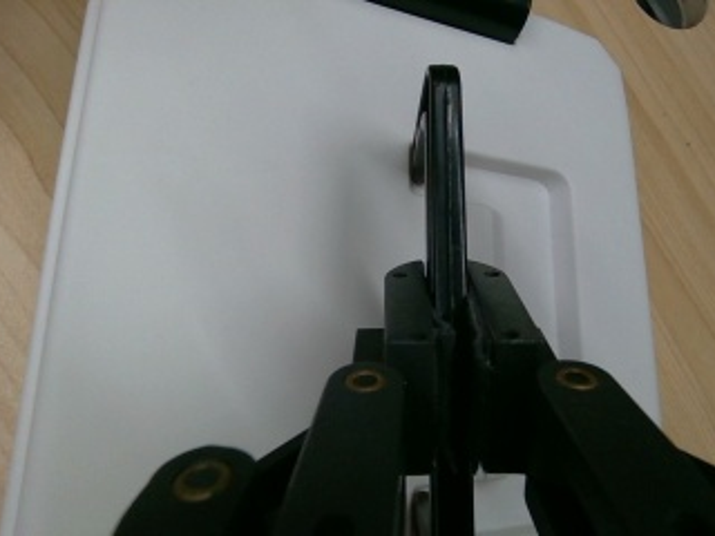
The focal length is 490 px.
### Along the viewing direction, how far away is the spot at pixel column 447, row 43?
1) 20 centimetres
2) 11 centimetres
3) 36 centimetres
1

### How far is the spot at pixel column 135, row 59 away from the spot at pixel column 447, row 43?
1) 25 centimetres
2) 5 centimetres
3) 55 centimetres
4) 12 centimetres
4

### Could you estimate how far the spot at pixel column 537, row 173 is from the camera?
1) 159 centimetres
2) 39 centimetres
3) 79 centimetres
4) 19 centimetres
4

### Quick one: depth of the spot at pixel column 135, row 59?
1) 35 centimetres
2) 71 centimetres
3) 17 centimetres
3

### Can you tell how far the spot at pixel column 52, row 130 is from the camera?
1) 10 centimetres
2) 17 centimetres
2

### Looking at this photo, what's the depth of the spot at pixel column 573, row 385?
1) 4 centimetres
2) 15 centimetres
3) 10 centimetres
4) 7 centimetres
4

